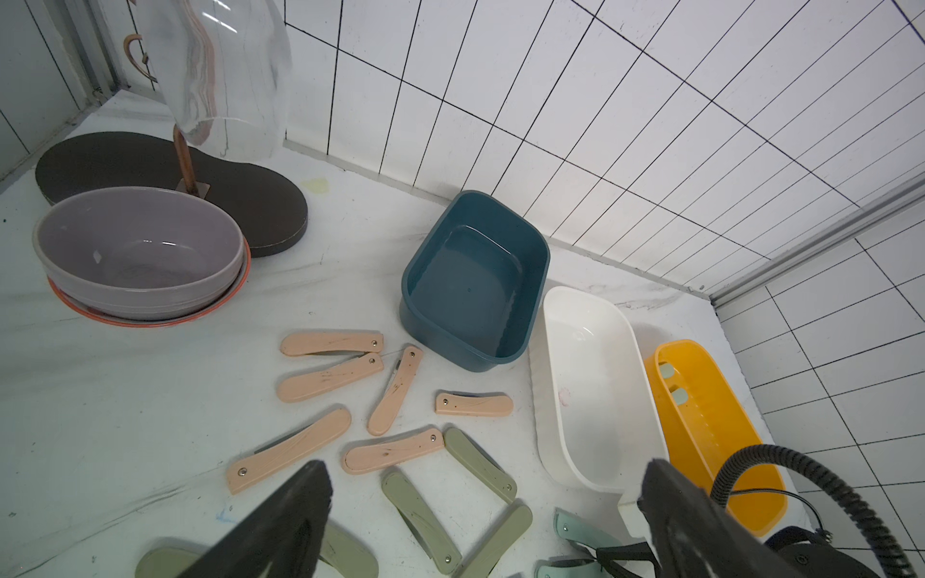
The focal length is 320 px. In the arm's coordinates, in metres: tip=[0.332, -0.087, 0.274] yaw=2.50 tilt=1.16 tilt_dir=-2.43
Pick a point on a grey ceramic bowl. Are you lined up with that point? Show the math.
Grey ceramic bowl: at (139, 249)
Where the gripper would land if lowered vertically: (341, 523)
Error right in the picture: about -0.214 m
Error up in the picture: about 0.176 m
Picture right, in the arm's axes = (cos(yaw), sin(yaw)) = (cos(2.50), sin(2.50)) = (-0.801, 0.598)
Picture up, in the arm's axes = (-sin(yaw), cos(yaw)) = (-0.598, -0.801)
Move = error right * picture right + error up * picture up = -0.214 * (-0.801, 0.598) + 0.176 * (-0.598, -0.801) = (0.066, -0.269) m
Goal = tip + move = (0.332, -0.087) + (0.066, -0.269) = (0.398, -0.356) m
Length of the move = sqrt(0.066^2 + (-0.269)^2) = 0.277 m
Lined up (within 0.02 m)? 0.277 >= 0.02, so no
